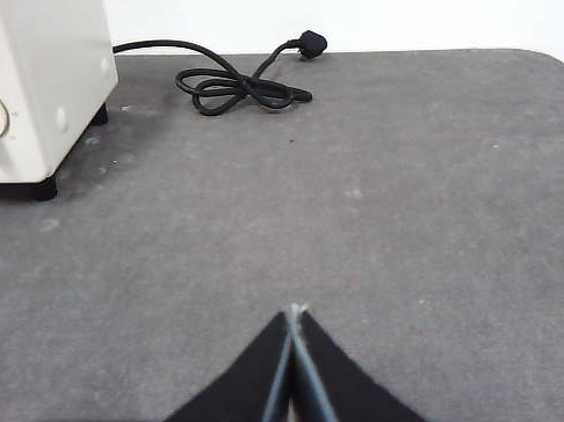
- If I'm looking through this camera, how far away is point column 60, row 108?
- 39.7 centimeters
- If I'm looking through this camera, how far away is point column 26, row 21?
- 34.4 centimeters
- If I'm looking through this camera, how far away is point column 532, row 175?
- 44.0 centimeters
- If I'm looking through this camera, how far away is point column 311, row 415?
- 9.5 centimeters
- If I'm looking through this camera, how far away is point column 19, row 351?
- 27.7 centimeters
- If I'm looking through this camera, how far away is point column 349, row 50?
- 74.4 centimeters
